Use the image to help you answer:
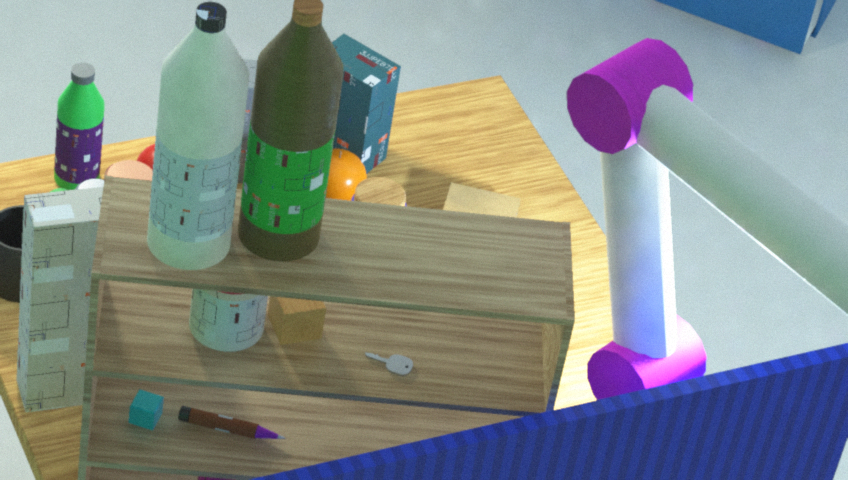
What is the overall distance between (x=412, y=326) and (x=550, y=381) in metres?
0.184

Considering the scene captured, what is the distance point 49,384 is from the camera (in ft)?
10.616

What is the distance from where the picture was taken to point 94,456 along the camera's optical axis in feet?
9.897

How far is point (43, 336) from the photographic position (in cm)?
317.6

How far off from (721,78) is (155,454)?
89.51 inches

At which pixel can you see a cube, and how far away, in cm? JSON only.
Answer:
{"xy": [146, 409], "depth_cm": 303.8}

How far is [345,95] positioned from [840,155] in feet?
5.333

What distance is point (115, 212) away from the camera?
2.885m

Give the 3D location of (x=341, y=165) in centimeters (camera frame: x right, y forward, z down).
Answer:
(-10.8, 355.3, -9.8)

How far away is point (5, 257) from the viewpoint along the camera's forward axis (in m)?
3.343

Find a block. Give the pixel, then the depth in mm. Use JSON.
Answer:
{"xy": [296, 319], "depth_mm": 2957}

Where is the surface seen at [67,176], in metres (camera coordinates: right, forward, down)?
(-0.465, 3.536, -0.083)

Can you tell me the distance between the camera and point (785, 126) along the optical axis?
16.363 feet

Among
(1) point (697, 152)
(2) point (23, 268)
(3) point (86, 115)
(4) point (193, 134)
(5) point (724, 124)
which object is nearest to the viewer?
(4) point (193, 134)

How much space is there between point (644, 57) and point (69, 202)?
2.212 ft

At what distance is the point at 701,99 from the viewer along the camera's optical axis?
5013 millimetres

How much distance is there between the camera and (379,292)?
2849mm

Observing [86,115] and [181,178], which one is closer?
[181,178]

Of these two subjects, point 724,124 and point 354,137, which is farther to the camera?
point 724,124
